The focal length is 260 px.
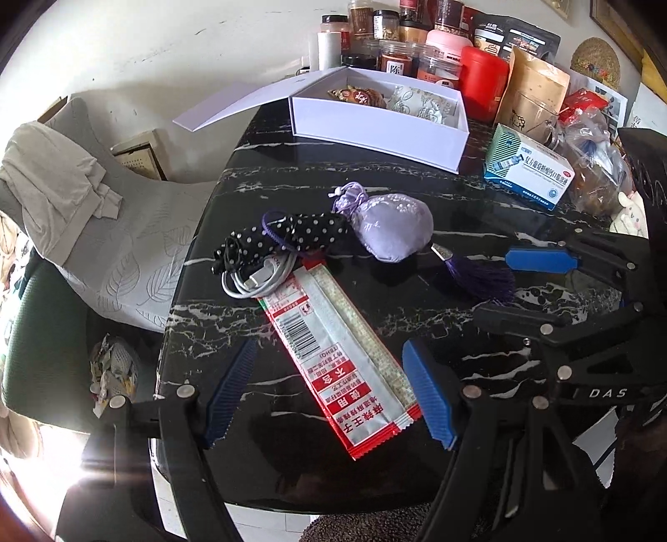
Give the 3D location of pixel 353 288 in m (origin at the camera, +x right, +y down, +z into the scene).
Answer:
(0.018, 0.015, 0.193)

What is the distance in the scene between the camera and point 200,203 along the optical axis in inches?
26.48

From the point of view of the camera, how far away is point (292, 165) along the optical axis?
0.282 metres

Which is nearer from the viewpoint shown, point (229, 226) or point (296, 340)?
point (296, 340)

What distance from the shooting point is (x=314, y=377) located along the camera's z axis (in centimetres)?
14.8

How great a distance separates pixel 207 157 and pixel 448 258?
0.835 metres

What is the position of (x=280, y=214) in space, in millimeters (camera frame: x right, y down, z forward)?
(-47, -51, 236)

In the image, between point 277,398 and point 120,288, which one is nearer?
point 277,398

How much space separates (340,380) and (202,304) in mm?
121

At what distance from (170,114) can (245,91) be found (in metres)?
0.344

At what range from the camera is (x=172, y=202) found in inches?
26.51

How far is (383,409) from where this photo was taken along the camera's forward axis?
0.137 m

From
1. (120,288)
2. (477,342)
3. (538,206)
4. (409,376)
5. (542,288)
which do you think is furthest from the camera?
(120,288)

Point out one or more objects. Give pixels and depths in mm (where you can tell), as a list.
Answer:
- black marble table [417,180]: 268 mm
- red canister [483,81]: 324 mm
- white cable [258,278]
- grey chair [104,233]
- red-and-white snack packet [337,358]: 154 mm
- lilac sachet [389,227]: 181 mm

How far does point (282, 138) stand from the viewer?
322 millimetres

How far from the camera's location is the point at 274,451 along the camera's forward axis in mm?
129

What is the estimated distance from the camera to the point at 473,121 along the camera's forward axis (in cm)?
39.7

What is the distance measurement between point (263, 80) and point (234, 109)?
12.59 inches
